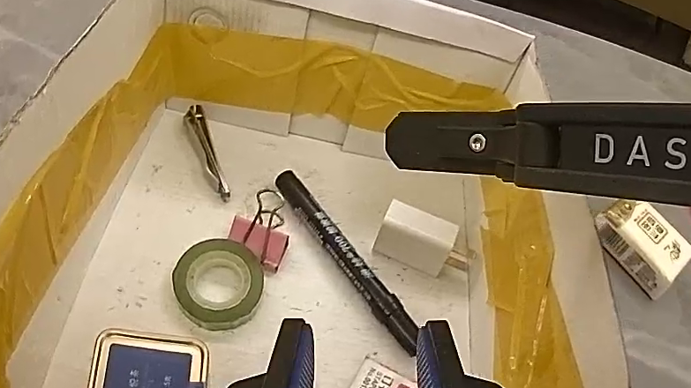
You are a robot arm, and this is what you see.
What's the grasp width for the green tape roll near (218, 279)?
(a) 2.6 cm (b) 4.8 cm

b

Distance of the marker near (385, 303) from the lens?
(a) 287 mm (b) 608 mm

a

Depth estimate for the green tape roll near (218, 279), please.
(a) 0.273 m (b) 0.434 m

a

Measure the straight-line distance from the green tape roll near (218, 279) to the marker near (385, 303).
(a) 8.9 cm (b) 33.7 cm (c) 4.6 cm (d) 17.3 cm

a

